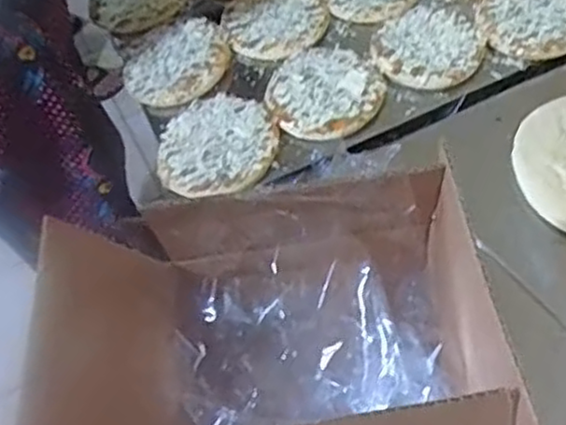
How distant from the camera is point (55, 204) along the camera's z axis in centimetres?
100.4

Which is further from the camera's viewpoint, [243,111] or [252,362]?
[243,111]

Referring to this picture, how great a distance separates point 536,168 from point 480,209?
0.089 metres

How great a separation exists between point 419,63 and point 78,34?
1.329 metres

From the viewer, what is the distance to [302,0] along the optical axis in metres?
1.036

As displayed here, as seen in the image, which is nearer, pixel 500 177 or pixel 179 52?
pixel 500 177

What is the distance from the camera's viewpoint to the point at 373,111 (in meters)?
0.895

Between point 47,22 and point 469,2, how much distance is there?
0.579 meters

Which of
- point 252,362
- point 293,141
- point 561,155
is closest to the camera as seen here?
point 252,362

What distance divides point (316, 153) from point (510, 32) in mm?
320

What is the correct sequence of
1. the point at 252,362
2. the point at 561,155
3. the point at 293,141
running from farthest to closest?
1. the point at 293,141
2. the point at 561,155
3. the point at 252,362

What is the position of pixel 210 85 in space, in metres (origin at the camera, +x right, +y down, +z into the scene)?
(-0.094, -0.169, 0.963)

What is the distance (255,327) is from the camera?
2.030 ft

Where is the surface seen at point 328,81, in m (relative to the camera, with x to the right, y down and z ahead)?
(0.059, -0.167, 0.914)

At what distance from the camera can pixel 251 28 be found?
0.999 meters

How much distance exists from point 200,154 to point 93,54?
4.065 feet

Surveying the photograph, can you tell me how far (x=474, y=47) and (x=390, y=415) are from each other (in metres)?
0.644

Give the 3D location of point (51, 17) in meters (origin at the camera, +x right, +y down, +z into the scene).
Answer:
(-0.275, -0.235, 0.884)

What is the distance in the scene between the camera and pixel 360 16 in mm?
999

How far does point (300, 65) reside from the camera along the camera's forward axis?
0.934m

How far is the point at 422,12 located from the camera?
97.8 centimetres

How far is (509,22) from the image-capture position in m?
0.936
